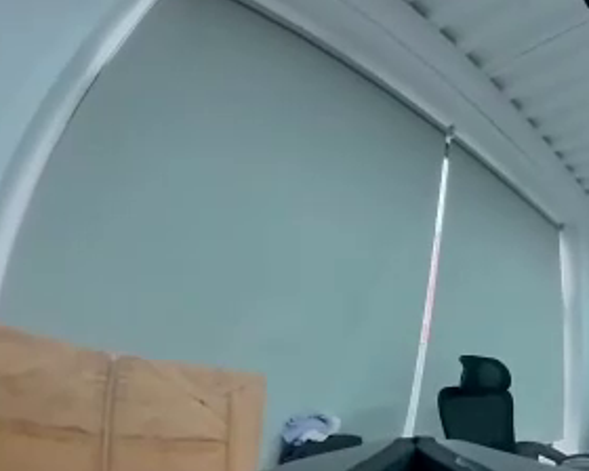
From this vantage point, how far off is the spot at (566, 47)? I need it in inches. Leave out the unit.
50.0

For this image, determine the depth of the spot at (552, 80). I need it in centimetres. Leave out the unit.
150.7

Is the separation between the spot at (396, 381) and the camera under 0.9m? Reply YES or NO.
NO

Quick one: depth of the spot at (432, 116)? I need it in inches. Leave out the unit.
69.8

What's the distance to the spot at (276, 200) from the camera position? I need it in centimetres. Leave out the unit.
130.7

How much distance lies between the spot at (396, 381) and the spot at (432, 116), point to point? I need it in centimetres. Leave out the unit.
153.9

